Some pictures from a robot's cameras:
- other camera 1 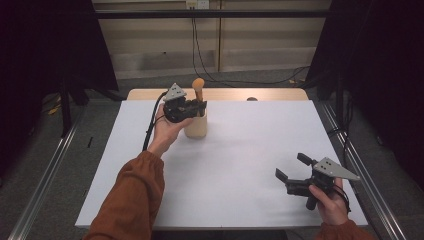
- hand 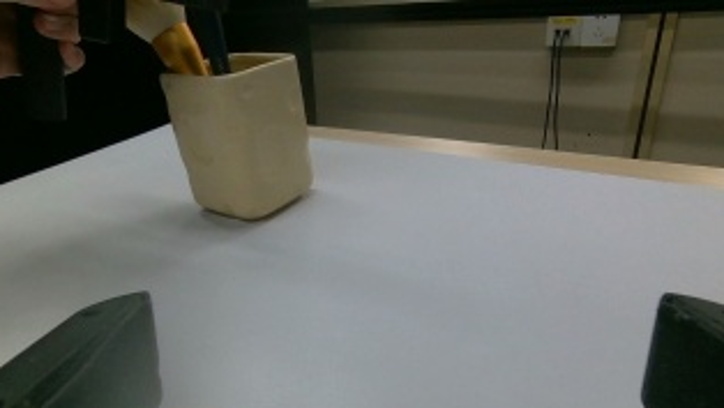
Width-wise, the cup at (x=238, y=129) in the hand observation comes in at 10 cm.
